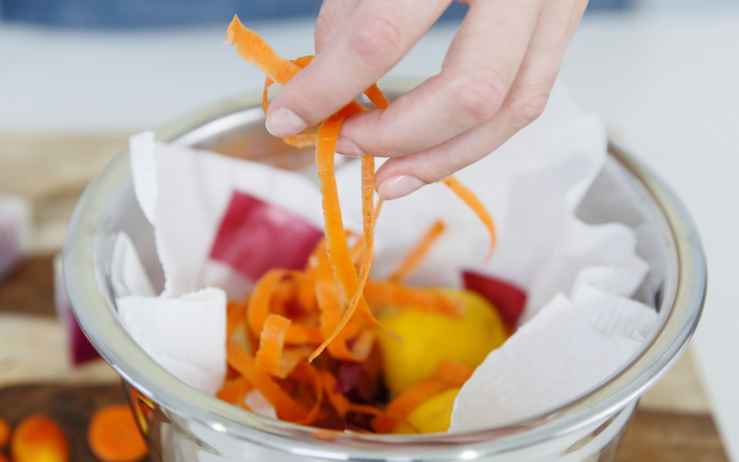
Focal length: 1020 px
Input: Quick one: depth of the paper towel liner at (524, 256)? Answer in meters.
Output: About 0.316m.
